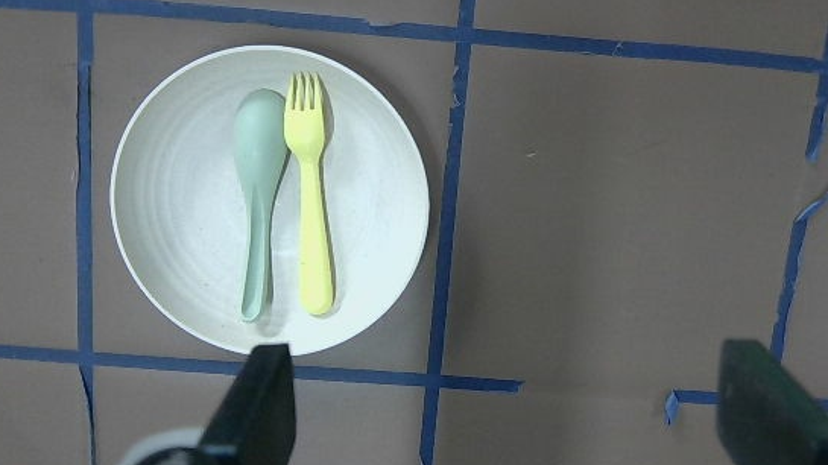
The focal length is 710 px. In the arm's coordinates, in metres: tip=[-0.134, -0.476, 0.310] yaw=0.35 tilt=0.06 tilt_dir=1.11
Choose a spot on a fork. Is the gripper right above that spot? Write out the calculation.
Fork: pixel (304, 101)
Spot straight below the gripper: (459, 171)
Error right in the image ≈ -0.096 m
Error up in the image ≈ 0.050 m
Image right, in the arm's axes = (cos(yaw), sin(yaw)) = (cos(0.35), sin(0.35)) = (0.939, 0.343)
Image up, in the arm's axes = (-sin(yaw), cos(yaw)) = (-0.343, 0.939)
Move = error right × image right + error up × image up = -0.096 × (0.939, 0.343) + 0.050 × (-0.343, 0.939) = (-0.107, 0.014) m
Target = tip + move = (-0.134, -0.476) + (-0.107, 0.014) = (-0.241, -0.462) m
Distance to move = √((-0.107)² + 0.014²) = 0.108 m
Lined up (within 0.02 m)? 0.108 ≥ 0.02, so no
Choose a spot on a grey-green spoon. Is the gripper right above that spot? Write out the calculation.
Grey-green spoon: pixel (260, 139)
Spot straight below the gripper: (459, 171)
Error right in the image ≈ -0.123 m
Error up in the image ≈ 0.027 m
Image right, in the arm's axes = (cos(yaw), sin(yaw)) = (cos(0.35), sin(0.35)) = (0.939, 0.343)
Image up, in the arm's axes = (-sin(yaw), cos(yaw)) = (-0.343, 0.939)
Move = error right × image right + error up × image up = -0.123 × (0.939, 0.343) + 0.027 × (-0.343, 0.939) = (-0.125, -0.017) m
Target = tip + move = (-0.134, -0.476) + (-0.125, -0.017) = (-0.259, -0.493) m
Distance to move = √((-0.125)² + (-0.017)²) = 0.126 m
Lined up (within 0.02 m)? 0.126 ≥ 0.02, so no
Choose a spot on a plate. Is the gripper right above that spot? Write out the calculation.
Plate: pixel (175, 192)
Spot straight below the gripper: (459, 171)
Error right in the image ≈ -0.182 m
Error up in the image ≈ -0.007 m
Image right, in the arm's axes = (cos(yaw), sin(yaw)) = (cos(0.35), sin(0.35)) = (0.939, 0.343)
Image up, in the arm's axes = (-sin(yaw), cos(yaw)) = (-0.343, 0.939)
Move = error right × image right + error up × image up = -0.182 × (0.939, 0.343) + (-0.007) × (-0.343, 0.939) = (-0.168, -0.069) m
Target = tip + move = (-0.134, -0.476) + (-0.168, -0.069) = (-0.302, -0.545) m
Distance to move = √((-0.168)² + (-0.069)²) = 0.182 m
Lined up (within 0.02 m)? 0.182 ≥ 0.02, so no
